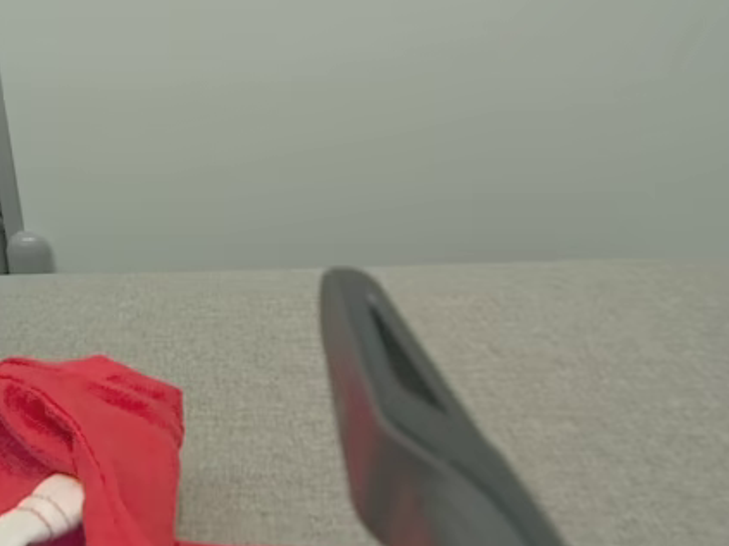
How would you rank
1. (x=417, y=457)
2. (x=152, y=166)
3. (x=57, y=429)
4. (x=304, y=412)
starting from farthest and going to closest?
(x=152, y=166), (x=304, y=412), (x=57, y=429), (x=417, y=457)

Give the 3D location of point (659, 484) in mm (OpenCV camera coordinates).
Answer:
(94, 70, 309)

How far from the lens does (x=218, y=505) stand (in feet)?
0.90

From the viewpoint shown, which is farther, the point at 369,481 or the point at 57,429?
the point at 57,429

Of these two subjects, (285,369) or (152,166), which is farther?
(152,166)

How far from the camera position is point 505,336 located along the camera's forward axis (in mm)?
385

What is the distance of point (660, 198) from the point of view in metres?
0.74

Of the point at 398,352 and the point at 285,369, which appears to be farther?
the point at 285,369

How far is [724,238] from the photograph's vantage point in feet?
2.51

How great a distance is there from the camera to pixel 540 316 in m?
0.41

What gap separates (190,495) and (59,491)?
0.09m

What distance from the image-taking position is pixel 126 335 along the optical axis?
366 mm

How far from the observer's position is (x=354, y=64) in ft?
2.15

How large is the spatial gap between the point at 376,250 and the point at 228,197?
0.13m

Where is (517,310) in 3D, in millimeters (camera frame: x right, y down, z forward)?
(66, 16, 407)

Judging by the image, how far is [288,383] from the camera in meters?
0.34

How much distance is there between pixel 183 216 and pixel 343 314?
2.049 feet

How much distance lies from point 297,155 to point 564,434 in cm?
41.0

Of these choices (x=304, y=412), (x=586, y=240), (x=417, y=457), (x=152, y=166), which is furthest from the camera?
(x=586, y=240)

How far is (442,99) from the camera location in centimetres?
67.7

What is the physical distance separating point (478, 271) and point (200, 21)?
12.19 inches

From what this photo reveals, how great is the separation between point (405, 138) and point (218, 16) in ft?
0.58

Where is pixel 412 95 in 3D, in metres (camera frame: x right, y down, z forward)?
(0.035, -0.138, 0.672)
